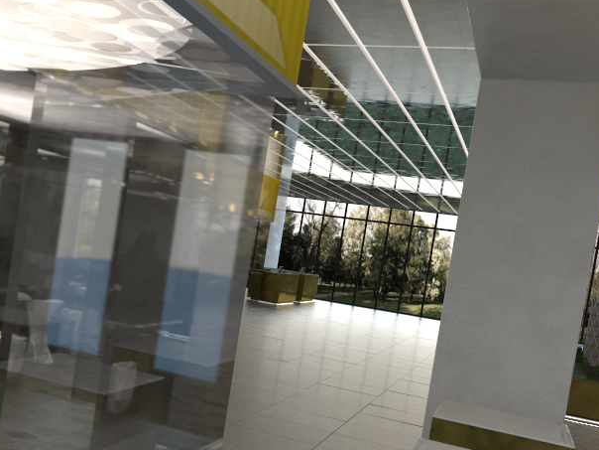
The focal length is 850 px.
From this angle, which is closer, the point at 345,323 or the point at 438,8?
the point at 438,8

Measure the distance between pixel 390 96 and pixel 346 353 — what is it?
32.3ft

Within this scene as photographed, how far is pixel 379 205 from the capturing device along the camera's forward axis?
170 feet

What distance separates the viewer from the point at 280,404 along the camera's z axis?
15.2 meters

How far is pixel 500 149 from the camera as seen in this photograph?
1291 centimetres

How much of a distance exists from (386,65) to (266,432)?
252 inches

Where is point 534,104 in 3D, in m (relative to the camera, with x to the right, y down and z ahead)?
(2.93, -1.57, 12.87)

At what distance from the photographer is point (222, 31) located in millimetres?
5024

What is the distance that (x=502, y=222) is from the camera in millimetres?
12848

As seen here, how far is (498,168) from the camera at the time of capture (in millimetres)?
12898

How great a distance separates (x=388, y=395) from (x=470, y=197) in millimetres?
7015

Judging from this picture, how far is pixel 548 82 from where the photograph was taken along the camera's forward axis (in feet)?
42.2

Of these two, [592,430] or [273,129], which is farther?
[273,129]

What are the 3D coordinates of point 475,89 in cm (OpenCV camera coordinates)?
(288, -233, 1659)

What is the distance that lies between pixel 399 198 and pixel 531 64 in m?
32.6

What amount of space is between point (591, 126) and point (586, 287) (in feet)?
6.80

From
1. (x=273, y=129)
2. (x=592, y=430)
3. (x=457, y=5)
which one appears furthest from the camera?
(x=273, y=129)

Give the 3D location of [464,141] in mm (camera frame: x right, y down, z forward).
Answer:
(3776, -2005, 23076)

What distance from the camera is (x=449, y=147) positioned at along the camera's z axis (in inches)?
962

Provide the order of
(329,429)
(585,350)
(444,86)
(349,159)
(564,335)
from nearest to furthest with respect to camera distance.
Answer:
1. (564,335)
2. (329,429)
3. (444,86)
4. (585,350)
5. (349,159)

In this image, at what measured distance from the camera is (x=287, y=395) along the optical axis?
53.5ft

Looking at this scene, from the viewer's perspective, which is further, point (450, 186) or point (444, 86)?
point (450, 186)

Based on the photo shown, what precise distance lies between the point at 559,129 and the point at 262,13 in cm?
776
